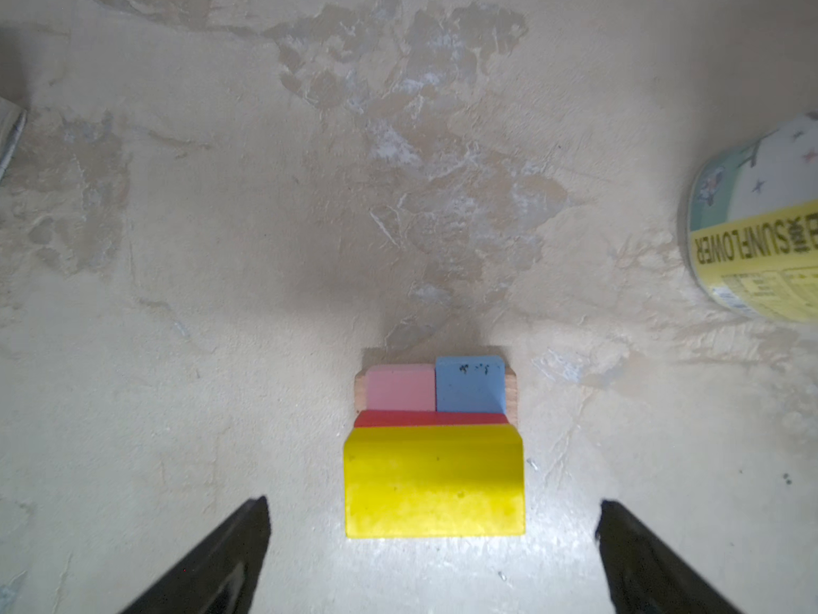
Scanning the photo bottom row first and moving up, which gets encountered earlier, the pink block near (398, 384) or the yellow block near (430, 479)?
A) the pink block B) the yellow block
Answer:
B) the yellow block
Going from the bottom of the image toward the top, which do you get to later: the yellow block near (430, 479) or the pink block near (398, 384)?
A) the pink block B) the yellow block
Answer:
A) the pink block
